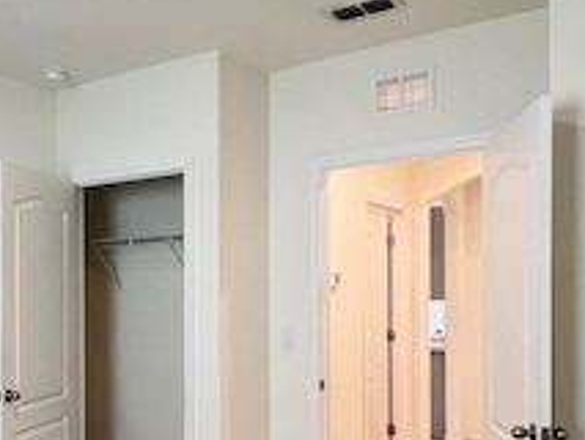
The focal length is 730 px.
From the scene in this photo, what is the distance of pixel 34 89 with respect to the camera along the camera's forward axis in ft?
13.2

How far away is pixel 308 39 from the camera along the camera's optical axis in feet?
12.0

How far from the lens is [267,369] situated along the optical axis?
395cm

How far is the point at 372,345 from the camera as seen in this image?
548cm

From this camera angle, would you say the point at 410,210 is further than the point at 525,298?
Yes

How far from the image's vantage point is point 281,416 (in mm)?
3921

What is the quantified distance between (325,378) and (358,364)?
40.9 inches

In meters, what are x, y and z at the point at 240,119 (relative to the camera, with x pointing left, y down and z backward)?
(0.30, -0.51, -3.86)

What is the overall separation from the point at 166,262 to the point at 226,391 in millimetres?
1328

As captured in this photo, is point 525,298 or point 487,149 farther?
point 487,149

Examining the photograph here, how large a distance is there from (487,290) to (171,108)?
1.74m

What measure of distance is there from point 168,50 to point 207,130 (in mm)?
434

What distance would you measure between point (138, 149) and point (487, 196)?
1717 mm

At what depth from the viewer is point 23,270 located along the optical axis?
3512 millimetres

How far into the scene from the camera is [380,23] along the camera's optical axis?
3.53 m

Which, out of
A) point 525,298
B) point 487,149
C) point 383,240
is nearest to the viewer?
point 525,298

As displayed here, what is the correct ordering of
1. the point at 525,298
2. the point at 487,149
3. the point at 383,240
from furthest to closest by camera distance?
the point at 383,240, the point at 487,149, the point at 525,298

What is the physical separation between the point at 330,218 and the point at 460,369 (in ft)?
12.4

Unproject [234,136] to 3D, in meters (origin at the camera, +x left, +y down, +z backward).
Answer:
(0.32, -0.42, -3.80)

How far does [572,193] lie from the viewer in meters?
2.91

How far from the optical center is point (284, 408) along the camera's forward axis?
3.92 m

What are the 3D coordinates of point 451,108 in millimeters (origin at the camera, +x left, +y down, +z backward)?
(-673, -488, -3667)
